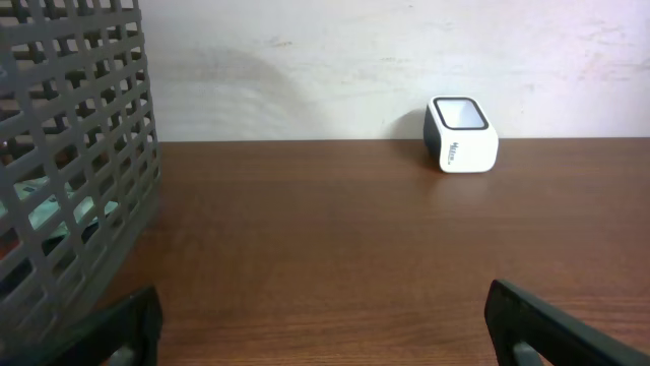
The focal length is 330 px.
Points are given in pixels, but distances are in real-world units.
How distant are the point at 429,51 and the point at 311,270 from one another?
433 mm

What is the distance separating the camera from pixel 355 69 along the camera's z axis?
0.574 metres

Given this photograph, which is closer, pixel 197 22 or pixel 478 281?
pixel 478 281

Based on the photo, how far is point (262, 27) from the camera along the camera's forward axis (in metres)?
0.534

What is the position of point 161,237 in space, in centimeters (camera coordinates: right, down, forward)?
(-19.0, 6.1, 38.0)

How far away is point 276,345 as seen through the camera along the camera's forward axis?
26.7cm

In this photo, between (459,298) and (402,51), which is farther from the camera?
(402,51)

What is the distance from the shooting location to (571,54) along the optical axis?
0.575 meters

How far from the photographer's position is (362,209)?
43.6cm

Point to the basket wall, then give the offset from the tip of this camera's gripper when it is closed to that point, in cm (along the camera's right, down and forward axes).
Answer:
[70, 153], offset (-19.6, -5.8, 15.6)

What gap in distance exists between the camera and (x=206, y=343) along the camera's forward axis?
0.268 m

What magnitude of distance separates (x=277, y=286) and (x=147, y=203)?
20.4 cm

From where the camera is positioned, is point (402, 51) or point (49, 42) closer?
point (49, 42)

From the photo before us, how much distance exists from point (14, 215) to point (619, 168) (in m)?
0.771

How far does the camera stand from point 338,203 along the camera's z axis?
447 millimetres

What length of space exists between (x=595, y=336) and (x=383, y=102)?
572 mm

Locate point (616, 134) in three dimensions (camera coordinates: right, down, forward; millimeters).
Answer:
(588, -100, 660)

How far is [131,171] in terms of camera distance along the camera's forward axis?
0.350m
